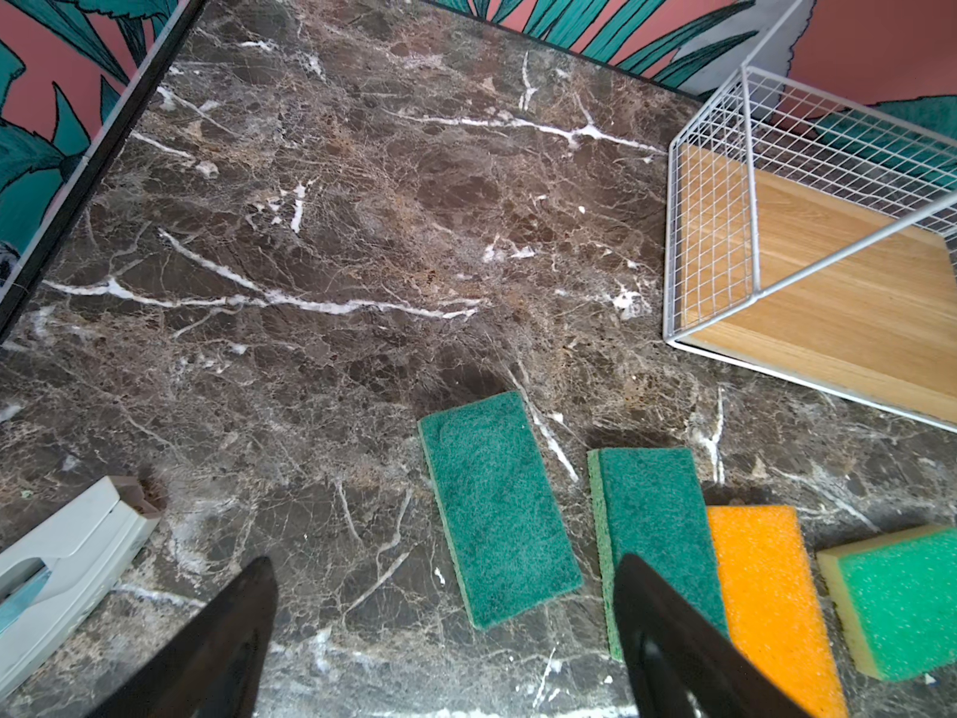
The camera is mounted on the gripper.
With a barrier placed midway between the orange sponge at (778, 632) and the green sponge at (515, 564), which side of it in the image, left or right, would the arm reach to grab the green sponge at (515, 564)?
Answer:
left
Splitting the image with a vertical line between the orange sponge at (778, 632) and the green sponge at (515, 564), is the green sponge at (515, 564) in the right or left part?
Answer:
left
